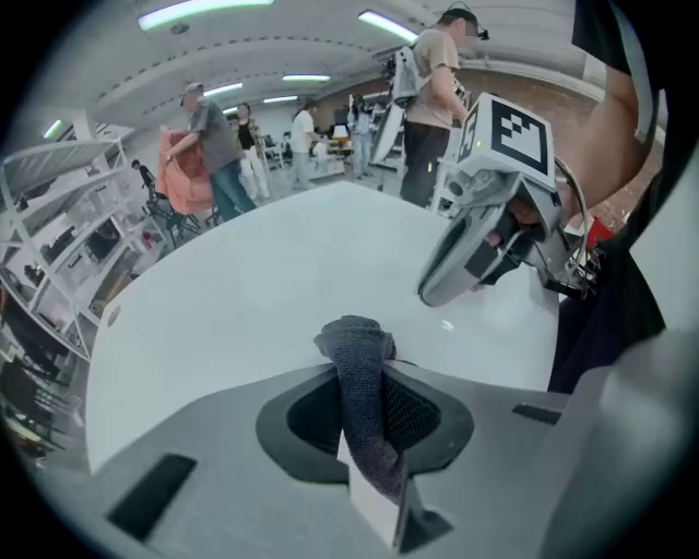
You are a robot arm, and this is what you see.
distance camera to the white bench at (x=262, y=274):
0.224 m
